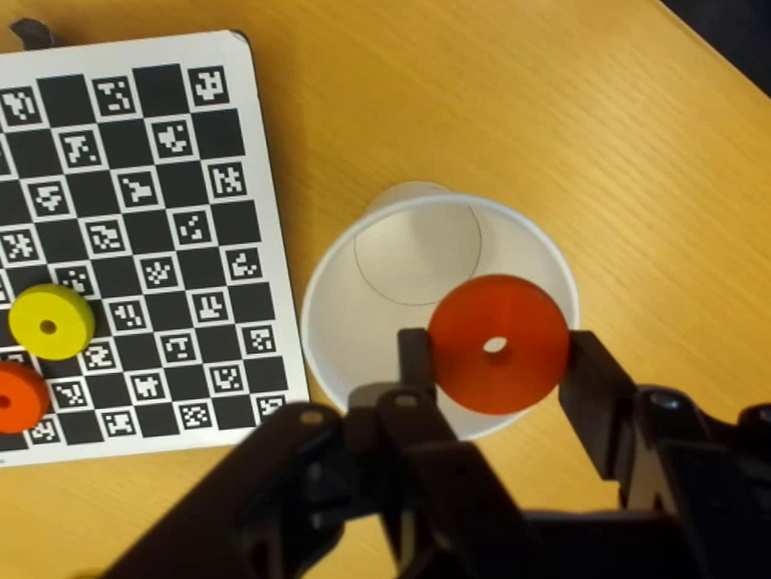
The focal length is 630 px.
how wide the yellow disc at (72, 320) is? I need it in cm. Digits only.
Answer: 3.8
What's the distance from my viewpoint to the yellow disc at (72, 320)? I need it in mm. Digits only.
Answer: 292
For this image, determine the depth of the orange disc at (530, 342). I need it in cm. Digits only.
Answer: 15.6
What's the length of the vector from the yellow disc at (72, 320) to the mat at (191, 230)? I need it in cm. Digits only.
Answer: 7.0
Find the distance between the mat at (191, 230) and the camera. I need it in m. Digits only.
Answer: 0.288
